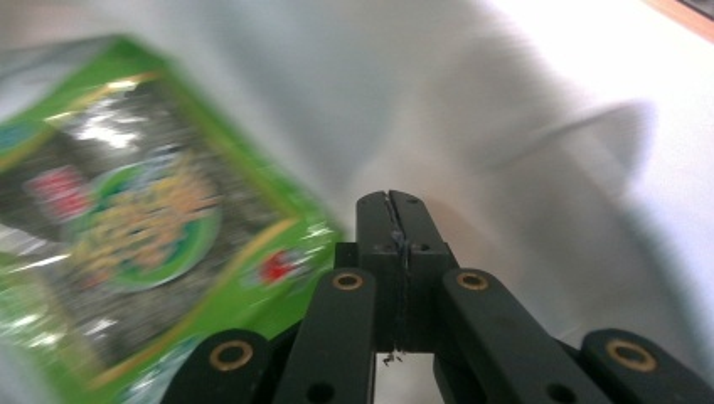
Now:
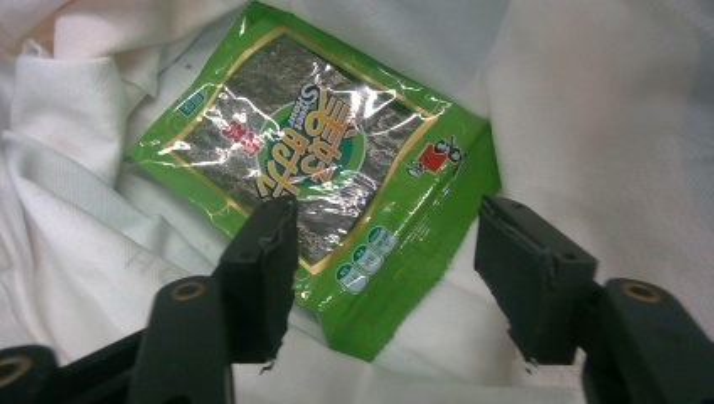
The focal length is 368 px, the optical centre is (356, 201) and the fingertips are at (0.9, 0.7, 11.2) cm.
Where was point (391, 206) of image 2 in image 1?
[217, 314]
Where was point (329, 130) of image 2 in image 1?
[176, 205]
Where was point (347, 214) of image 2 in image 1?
[165, 313]
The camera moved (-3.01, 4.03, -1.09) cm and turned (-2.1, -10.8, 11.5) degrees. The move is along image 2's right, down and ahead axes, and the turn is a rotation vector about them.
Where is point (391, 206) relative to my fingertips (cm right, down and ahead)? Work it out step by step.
In image 1: (217, 314)
Lens distortion: small
Without the rotation = (217, 314) rotated by (2.1, 10.8, -11.5) degrees = (315, 312)
Shift in y = 312 - 206 = 106 px
Pixels from centre = 312 - 201 = 111 px
Depth = (focal length * move down - pixels from centre * move ahead) / shift = (368 * 4.03 - 111 * (-1.09)) / 106 = (1483.04 - (-120.99)) / 106 = 1604.03 / 106 = 15.1 cm
Right of the camera = (x - centre x) * depth / focal length = (391 - 356) * 15.1 / 368 = 1.4 cm
Down from the camera = (y - centre y) * depth / focal length = (206 - 201) * 15.1 / 368 = 0.2 cm
From the fingertips = (right, down, depth) - fingertips = (1.4, 0.2, 15.1) - (0.9, 0.7, 11.2) = (0.5, -0.5, 3.9) cm
Between the fingers? no
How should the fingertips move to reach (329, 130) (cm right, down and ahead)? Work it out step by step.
In image 1: (176, 205)
Lens distortion: small
Without the rotation = (176, 205) rotated by (2.1, 10.8, -11.5) degrees = (258, 218)
Shift in y = 218 - 130 = 88 px
Pixels from centre = 218 - 201 = 17 px
Depth = (focal length * move down - pixels from centre * move ahead) / shift = (368 * 4.03 - 17 * (-1.09)) / 88 = (1483.04 - (-18.53)) / 88 = 1501.57 / 88 = 17.1 cm
Right of the camera = (x - centre x) * depth / focal length = (329 - 356) * 17.1 / 368 = -1.3 cm
Down from the camera = (y - centre y) * depth / focal length = (130 - 201) * 17.1 / 368 = -3.3 cm
From the fingertips = (right, down, depth) - fingertips = (-1.3, -3.3, 17.1) - (0.9, 0.7, 11.2) = (-2.2, -4.0, 5.9) cm
Between the fingers? no
